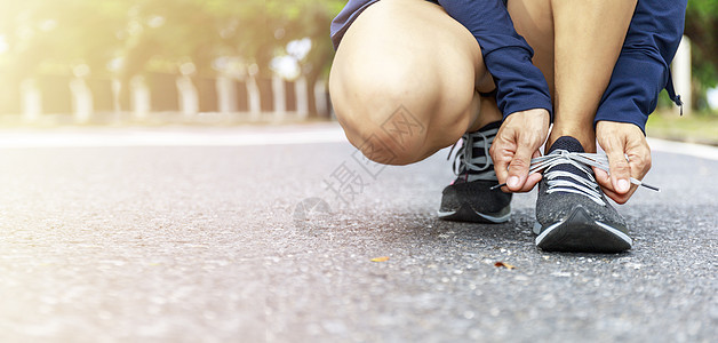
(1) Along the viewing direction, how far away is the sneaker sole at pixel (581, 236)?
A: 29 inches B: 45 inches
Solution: B: 45 inches
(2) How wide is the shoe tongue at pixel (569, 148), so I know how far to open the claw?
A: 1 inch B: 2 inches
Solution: B: 2 inches
